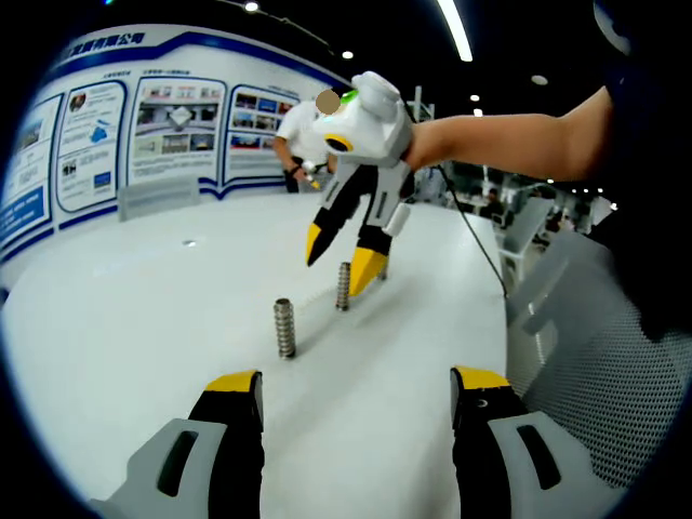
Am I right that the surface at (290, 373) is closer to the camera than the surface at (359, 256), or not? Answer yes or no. Yes.
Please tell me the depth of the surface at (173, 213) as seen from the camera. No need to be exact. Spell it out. Seventy centimetres.
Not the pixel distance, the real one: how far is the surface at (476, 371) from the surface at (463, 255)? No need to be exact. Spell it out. Fifty centimetres.
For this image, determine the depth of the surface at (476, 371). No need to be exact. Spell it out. Nine centimetres.
